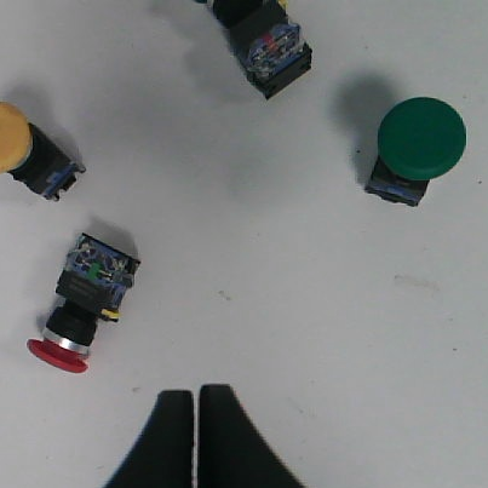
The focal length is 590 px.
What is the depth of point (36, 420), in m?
0.378
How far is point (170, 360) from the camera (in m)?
0.364
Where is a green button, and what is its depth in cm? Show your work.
Position in the image: (422, 133)
Edge pixels: (378, 138), (465, 138)
Size in pixels = 465 - 378 = 87 px
Real size ≈ 3.8 cm
Depth = focal length × real size / size in pixels = 590 × 3.8 / 87 = 25.8 cm
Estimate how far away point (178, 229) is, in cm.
36.9
